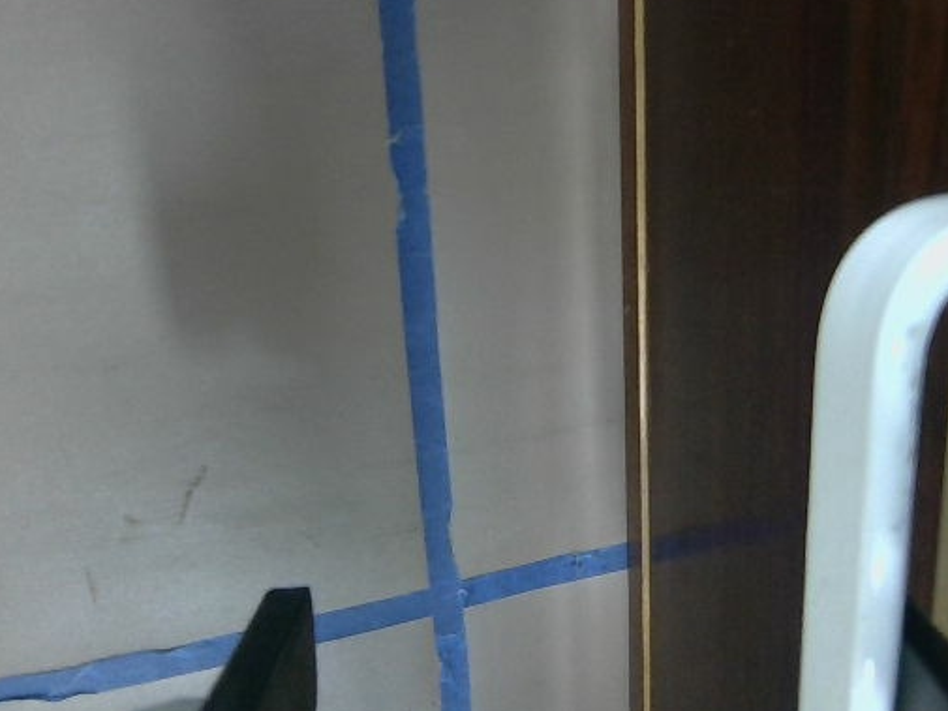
How far do the arm's fingertips sit from the white handle near (896, 278) in inches? Answer in JSON. -> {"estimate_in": 3.2}
